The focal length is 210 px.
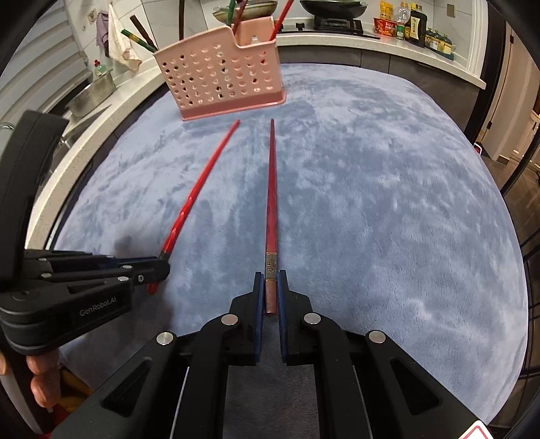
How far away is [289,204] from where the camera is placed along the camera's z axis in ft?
0.590

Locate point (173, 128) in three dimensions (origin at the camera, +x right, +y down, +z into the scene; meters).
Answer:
(-0.167, -0.169, 0.300)

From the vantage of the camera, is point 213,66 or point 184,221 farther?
point 213,66

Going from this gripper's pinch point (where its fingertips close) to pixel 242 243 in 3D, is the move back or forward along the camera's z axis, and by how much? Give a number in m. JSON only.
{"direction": "forward", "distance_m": 0.039}

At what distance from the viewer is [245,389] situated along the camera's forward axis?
10.9 centimetres

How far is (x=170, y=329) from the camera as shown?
0.449 feet

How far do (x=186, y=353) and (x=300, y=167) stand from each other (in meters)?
0.182

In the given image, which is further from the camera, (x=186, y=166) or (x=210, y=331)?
(x=186, y=166)

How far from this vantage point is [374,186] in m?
0.174

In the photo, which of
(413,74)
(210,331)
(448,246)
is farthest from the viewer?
(413,74)

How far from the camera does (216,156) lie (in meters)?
0.230

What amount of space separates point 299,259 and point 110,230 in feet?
0.741

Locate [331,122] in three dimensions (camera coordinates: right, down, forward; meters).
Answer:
(0.075, -0.130, 0.230)

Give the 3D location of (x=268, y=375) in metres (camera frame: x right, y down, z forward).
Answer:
(-0.002, 0.098, 0.113)

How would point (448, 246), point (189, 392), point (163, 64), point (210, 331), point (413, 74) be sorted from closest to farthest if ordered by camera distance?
point (189, 392)
point (210, 331)
point (448, 246)
point (163, 64)
point (413, 74)

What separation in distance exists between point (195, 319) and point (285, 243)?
9.1 centimetres

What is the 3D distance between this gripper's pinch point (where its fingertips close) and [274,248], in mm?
33

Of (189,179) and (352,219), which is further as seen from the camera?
(189,179)

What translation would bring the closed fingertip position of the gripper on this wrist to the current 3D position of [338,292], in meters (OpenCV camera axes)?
(0.045, 0.009, 0.006)

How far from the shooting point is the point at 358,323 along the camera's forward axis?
12.1 cm

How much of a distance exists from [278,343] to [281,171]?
6.05 inches

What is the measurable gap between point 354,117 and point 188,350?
0.948ft

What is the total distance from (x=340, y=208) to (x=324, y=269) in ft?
0.183

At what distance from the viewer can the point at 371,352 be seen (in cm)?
5.9

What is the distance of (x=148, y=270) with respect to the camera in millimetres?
136

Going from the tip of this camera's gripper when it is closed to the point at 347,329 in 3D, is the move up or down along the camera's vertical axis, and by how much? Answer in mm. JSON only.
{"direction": "down", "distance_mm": 32}

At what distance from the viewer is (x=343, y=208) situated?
0.168 metres
